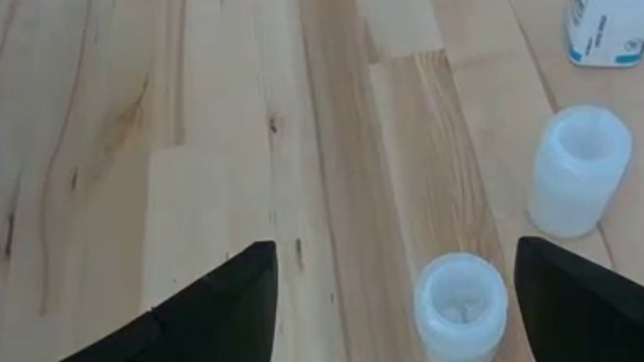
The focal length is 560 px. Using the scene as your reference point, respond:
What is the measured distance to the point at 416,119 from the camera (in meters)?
0.294

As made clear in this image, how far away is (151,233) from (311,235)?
3.39 inches

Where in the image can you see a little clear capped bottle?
[458, 312]

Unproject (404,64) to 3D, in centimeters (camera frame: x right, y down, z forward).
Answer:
(4.7, -6.6, 31.2)

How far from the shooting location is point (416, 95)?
0.301m

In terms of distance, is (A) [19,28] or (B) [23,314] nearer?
(B) [23,314]

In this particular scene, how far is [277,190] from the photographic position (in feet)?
0.954

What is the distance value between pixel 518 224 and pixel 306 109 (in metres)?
0.129

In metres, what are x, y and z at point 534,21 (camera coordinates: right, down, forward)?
(0.120, -0.090, 0.308)

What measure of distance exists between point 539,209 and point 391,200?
7.0cm

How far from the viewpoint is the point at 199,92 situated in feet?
1.095

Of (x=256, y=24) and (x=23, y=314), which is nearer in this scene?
(x=23, y=314)

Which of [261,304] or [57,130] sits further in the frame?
[57,130]

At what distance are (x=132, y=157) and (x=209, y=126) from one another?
47 mm

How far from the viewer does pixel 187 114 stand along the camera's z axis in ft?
1.075

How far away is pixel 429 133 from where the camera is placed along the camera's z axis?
28.8 centimetres

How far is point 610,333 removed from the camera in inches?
2.87

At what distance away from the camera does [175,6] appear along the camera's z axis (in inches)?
14.79
